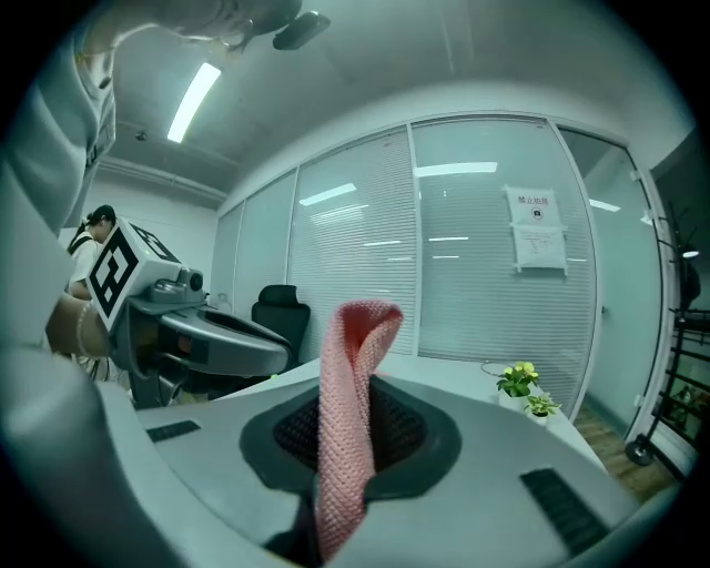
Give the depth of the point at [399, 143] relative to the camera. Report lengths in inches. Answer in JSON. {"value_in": 36.4}
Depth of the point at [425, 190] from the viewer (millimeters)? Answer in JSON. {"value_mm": 857}
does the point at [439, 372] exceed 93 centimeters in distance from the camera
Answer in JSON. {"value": false}
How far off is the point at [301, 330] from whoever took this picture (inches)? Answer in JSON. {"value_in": 44.1}
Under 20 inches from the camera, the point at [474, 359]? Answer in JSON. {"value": false}
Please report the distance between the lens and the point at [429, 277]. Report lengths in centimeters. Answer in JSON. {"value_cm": 84.6}
